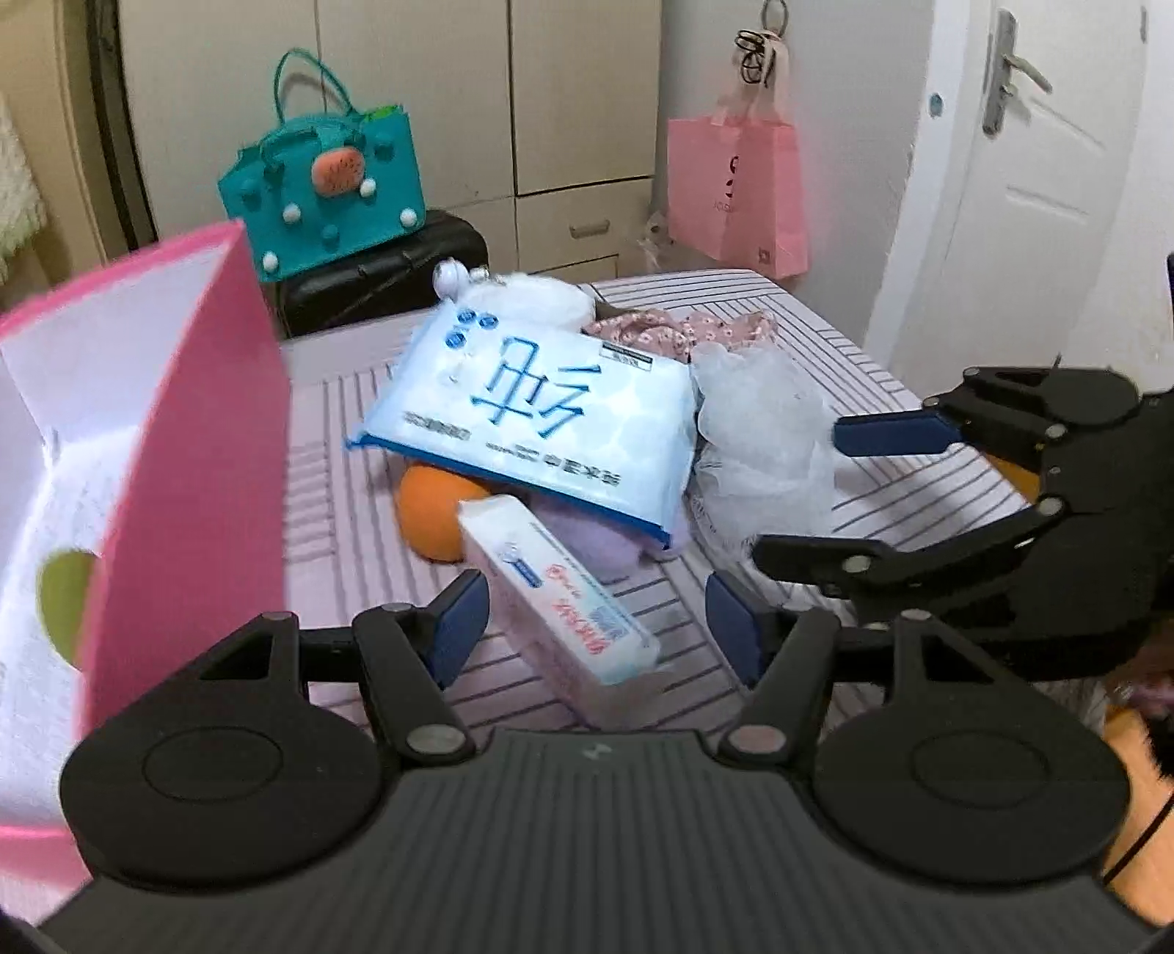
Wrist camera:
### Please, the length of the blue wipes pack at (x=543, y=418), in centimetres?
12.2 centimetres or so.

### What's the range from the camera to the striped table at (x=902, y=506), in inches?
The depth is 9.6 inches.

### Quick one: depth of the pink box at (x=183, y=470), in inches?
5.0 inches.

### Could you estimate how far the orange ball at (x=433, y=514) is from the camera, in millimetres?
197 millimetres, roughly.

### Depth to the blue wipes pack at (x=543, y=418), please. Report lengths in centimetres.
20.5 centimetres or so.

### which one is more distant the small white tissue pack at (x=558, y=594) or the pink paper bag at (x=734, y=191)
Farther: the pink paper bag

